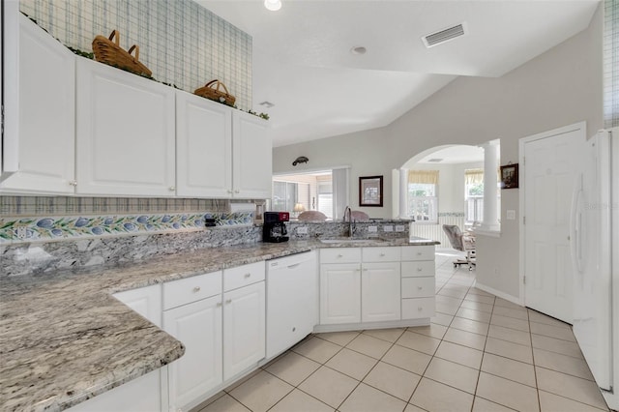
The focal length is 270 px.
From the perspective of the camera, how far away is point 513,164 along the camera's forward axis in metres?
3.44

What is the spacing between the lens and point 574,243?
2.08 meters

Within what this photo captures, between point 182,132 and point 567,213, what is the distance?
12.2 ft

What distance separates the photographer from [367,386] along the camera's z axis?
188 centimetres

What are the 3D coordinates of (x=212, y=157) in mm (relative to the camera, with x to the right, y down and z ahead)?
(-738, -371, 2086)

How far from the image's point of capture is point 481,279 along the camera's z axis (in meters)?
3.97

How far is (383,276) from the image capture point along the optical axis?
2674mm

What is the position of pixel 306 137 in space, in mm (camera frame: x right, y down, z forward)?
(-85, -1706, 6875)

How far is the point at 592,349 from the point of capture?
5.90 feet

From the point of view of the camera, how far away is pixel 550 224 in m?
3.02

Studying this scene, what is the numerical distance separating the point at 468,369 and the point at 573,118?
103 inches

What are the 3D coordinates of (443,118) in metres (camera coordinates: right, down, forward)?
(2.16, -1.41, 4.44)

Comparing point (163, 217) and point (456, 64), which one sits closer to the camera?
point (163, 217)

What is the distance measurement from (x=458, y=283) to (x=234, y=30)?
4509mm

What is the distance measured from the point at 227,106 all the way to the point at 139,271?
1.36 metres

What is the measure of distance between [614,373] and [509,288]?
2.00 metres

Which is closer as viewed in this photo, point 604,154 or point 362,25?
point 604,154

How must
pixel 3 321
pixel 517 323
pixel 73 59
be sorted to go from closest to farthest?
1. pixel 3 321
2. pixel 73 59
3. pixel 517 323

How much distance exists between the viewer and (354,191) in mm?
6363

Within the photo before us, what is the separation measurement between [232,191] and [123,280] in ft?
3.48

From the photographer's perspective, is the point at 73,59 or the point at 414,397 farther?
the point at 414,397

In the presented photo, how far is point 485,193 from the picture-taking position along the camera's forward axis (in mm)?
4020

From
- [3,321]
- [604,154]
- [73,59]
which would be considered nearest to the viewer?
[3,321]
